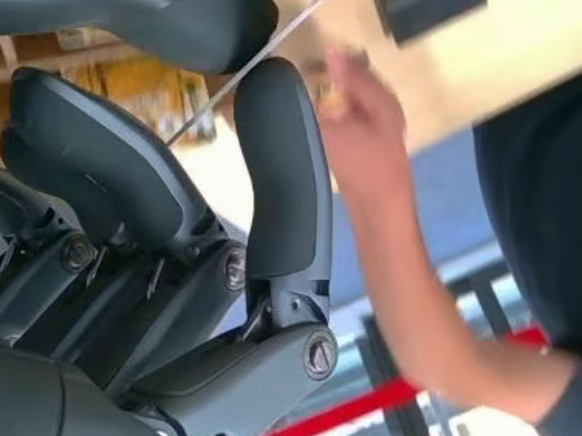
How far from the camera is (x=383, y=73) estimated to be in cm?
55.0

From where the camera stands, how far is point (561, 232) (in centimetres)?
72.9

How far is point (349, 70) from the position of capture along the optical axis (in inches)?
18.67

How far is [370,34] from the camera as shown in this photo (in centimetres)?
50.1

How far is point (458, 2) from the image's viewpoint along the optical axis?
18.76 inches

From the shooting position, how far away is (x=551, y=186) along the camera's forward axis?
0.74 metres

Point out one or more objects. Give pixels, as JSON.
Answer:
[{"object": "yellowish printed card", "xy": [147, 96]}]

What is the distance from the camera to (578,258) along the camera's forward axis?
27.95 inches

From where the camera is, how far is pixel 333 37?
0.49 m
